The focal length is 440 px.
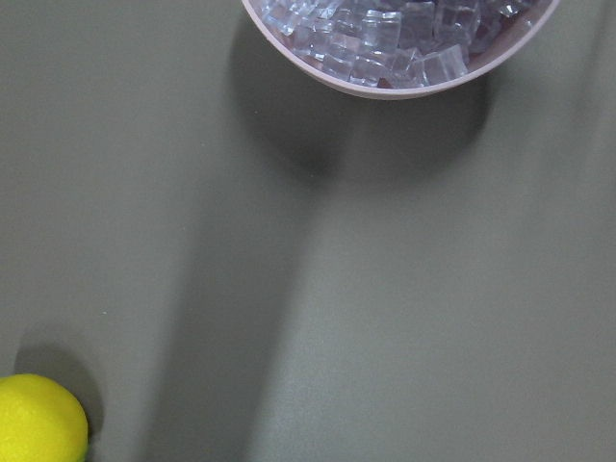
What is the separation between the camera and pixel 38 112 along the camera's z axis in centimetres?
36.2

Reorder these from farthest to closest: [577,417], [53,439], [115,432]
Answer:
[115,432] → [577,417] → [53,439]

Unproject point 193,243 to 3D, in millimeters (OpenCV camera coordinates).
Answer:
(-92, 12, 357)

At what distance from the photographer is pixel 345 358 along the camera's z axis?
35.2 cm

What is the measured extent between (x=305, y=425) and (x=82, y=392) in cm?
18.6

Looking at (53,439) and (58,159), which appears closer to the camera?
(53,439)

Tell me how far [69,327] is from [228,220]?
0.524 ft

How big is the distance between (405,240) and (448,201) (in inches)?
1.72

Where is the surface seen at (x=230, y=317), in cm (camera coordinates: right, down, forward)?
(-6.3, 7.0, 35.7)

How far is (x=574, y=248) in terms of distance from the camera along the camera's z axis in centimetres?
33.8

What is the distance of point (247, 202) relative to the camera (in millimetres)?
353

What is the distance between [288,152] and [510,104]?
17.3 cm

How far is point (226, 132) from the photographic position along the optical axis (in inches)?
13.88

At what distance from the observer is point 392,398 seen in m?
0.351

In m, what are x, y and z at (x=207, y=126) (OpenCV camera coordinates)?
(-0.081, -0.082, 0.353)

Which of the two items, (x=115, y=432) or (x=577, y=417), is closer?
(x=577, y=417)

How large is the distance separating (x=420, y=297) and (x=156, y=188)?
0.744 ft

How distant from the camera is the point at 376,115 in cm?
34.5

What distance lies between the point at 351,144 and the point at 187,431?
0.874 ft

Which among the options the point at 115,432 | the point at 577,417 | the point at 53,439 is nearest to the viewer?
the point at 53,439

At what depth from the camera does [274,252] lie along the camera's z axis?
1.159 feet

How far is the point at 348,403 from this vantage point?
0.353 metres
